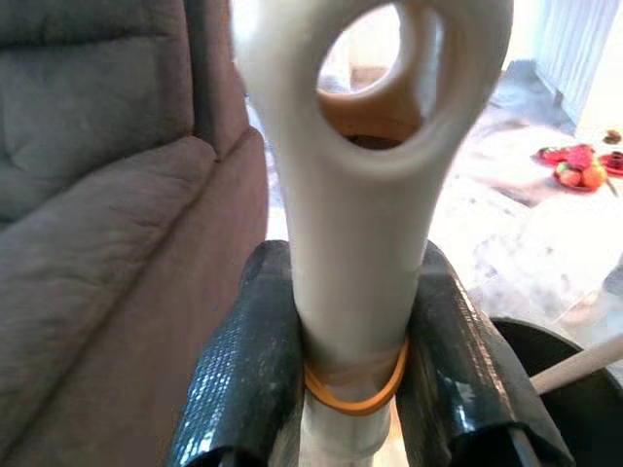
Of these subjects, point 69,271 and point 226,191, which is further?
point 226,191

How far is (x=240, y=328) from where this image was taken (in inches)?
2.45

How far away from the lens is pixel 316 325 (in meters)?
0.063

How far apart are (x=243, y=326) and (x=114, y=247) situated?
512 mm

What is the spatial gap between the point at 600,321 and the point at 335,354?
1.127m

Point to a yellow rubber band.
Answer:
(355,407)

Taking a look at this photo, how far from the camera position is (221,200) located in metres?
0.789

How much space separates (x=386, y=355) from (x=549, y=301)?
1.119 metres

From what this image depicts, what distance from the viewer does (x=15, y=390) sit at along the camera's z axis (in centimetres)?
36.0

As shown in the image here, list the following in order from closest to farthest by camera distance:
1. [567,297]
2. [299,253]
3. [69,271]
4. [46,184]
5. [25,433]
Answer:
[299,253] → [25,433] → [69,271] → [46,184] → [567,297]

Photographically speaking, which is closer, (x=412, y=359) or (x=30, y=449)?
(x=412, y=359)

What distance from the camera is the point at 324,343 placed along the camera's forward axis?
2.53 inches

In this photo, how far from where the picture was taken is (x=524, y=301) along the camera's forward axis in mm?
1015

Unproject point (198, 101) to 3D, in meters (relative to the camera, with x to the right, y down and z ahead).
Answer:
(-0.228, -0.256, 0.771)

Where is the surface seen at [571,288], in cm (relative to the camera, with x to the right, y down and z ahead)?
(67.4, 14.7, 103.3)

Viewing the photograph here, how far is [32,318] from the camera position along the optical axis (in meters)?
0.405

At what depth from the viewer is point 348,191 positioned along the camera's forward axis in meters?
0.056

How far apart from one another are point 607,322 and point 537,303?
14.9 centimetres
